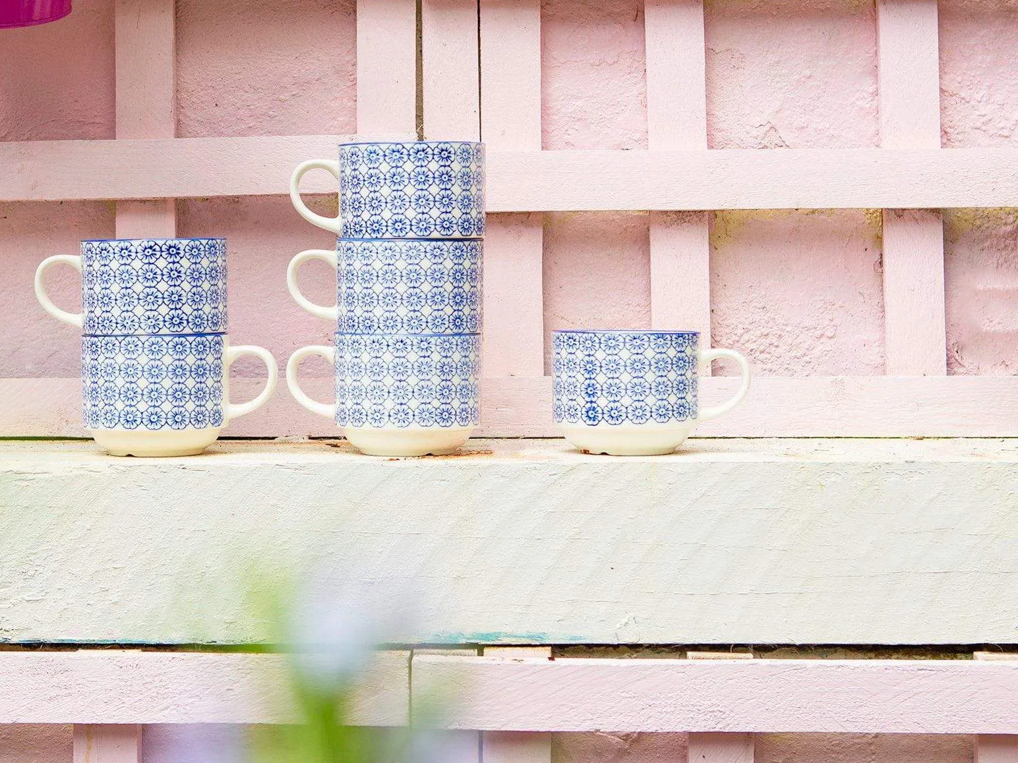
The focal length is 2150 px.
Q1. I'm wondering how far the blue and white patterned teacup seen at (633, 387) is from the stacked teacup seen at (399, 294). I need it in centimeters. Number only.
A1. 15.0

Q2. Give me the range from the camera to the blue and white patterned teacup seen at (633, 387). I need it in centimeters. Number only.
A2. 128.3

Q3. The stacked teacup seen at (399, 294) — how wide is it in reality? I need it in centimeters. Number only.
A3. 11.4

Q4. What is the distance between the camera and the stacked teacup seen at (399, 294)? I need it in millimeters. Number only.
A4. 1298

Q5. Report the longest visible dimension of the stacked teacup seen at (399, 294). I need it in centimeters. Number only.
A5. 19.0

